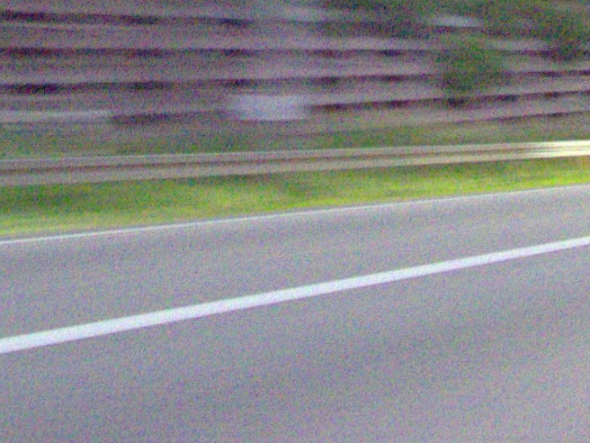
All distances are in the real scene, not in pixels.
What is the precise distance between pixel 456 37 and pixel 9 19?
1233cm

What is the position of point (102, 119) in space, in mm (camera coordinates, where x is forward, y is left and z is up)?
(15651, 3439, 1733)

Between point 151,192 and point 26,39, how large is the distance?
392 cm

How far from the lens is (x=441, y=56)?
22.6 meters

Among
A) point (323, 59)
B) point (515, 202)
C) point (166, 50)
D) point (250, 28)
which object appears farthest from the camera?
point (323, 59)

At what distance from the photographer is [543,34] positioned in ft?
85.2

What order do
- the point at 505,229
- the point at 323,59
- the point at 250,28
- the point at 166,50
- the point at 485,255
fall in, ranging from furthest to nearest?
the point at 323,59 > the point at 250,28 > the point at 166,50 > the point at 505,229 > the point at 485,255

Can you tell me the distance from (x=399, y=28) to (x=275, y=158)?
29.9 ft

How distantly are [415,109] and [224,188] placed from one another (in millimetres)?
9979

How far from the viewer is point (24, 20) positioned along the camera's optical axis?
14.9 metres

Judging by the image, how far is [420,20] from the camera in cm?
2189

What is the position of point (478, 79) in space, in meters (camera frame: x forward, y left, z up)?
(22.67, -4.62, 3.46)

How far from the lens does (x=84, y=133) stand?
15.1 meters

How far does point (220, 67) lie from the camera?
57.5ft

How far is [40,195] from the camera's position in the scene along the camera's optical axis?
1109cm

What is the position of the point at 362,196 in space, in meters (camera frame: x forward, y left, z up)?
(14.33, -1.04, 0.39)

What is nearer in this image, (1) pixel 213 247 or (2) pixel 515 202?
(1) pixel 213 247

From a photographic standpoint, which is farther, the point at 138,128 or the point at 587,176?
the point at 587,176

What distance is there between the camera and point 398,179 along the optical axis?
15.4m

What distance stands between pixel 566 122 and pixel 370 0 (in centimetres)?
875

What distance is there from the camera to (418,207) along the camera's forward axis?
13.3m

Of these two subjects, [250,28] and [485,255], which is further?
[250,28]

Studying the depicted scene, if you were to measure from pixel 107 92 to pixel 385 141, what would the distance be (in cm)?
573
